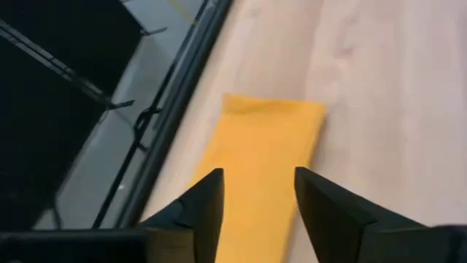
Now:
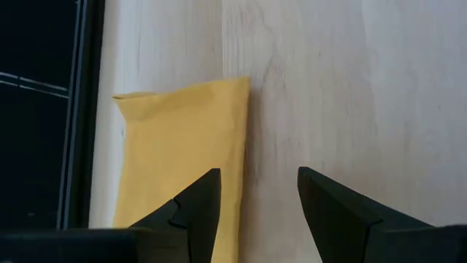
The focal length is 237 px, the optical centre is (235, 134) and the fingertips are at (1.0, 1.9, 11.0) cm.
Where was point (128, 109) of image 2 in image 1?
[229, 104]
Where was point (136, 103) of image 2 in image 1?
[238, 101]
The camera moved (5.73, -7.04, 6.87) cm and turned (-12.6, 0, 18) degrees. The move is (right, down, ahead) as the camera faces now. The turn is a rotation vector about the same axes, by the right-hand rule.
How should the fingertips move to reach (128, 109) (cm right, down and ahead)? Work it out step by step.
Same point in image 1: (229, 104)
Lens distortion: small
Corrected for the turn = (229, 104) rotated by (12.6, 0, -18) degrees = (211, 53)
Disparity in x = 211 - 128 = 83 px
Pixels from centre = 211 - 235 = -24 px
Depth = (focal length * move right - pixels from centre * move ahead) / disparity = (237 * 5.73 - (-24) * 6.87) / 83 = (1358.01 - (-164.88)) / 83 = 1522.89 / 83 = 18.3 cm
Right of the camera = (x - centre x) * depth / focal length = (128 - 235) * 18.3 / 237 = -8.3 cm
Down from the camera = (y - centre y) * depth / focal length = (109 - 134) * 18.3 / 237 = -1.9 cm
Offset = (right, down, depth) - fingertips = (-8.3, -1.9, 18.3) - (1.0, 1.9, 11.0) = (-9.3, -3.8, 7.3) cm
Between the fingers? no
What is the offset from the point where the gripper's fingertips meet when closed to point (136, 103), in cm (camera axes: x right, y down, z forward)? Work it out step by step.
Same point in image 1: (238, 101)
Lens distortion: small
Corrected for the turn = (238, 101) rotated by (12.6, 0, -18) degrees = (219, 47)
Disparity in x = 219 - 136 = 83 px
Pixels from centre = 219 - 235 = -16 px
Depth = (focal length * move right - pixels from centre * move ahead) / disparity = (237 * 5.73 - (-16) * 6.87) / 83 = (1358.01 - (-109.92)) / 83 = 1467.93 / 83 = 17.7 cm
Right of the camera = (x - centre x) * depth / focal length = (136 - 235) * 17.7 / 237 = -7.4 cm
Down from the camera = (y - centre y) * depth / focal length = (103 - 134) * 17.7 / 237 = -2.3 cm
Offset = (right, down, depth) - fingertips = (-7.4, -2.3, 17.7) - (1.0, 1.9, 11.0) = (-8.4, -4.2, 6.7) cm
Between the fingers? no
